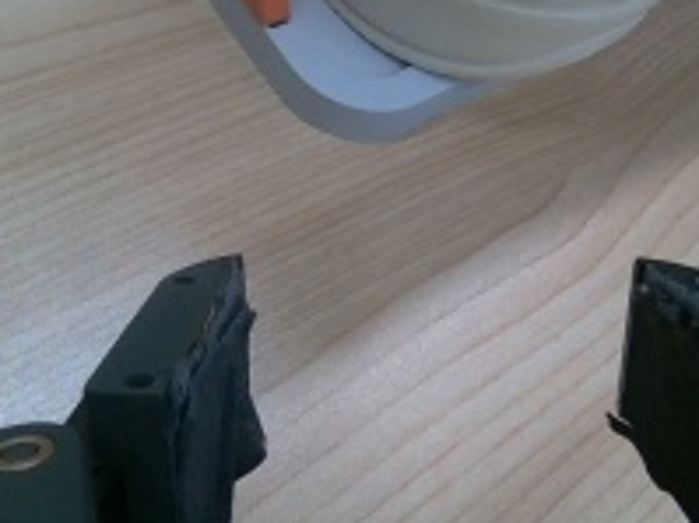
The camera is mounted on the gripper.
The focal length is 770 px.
Which one is more distant from the lens: point 36,387 or point 187,514? Reply in plain English. Answer: That would be point 36,387.
Quick one: depth of the shoe rack @ 374,85? Give it in inches. Reply in plain English. Answer: The camera is 6.8 inches from the shoe rack @ 374,85.
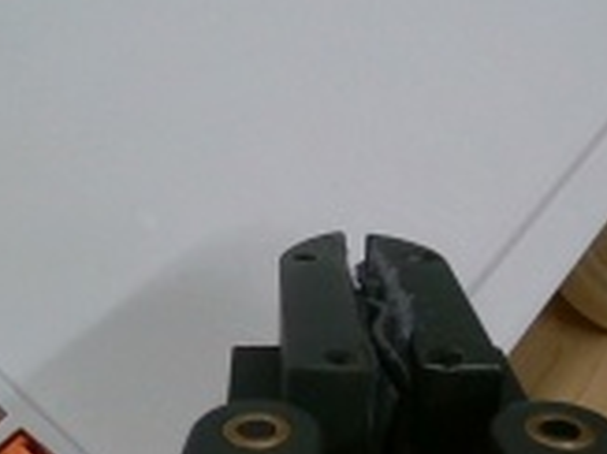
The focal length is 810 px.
Which one is more distant from the lens: point 292,396 or point 459,87? Reply in plain English. Answer: That would be point 459,87.
Quick one: depth of point 121,146? Give it in inches. Reply in plain English. Answer: The camera is 4.9 inches from point 121,146.
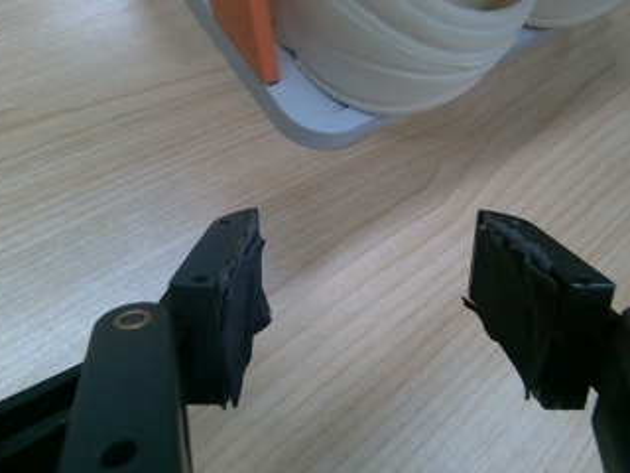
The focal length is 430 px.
Quick one: depth of the beige slipper @ 400,50? Give it in inches. Reply in plain English. Answer: The camera is 5.5 inches from the beige slipper @ 400,50.
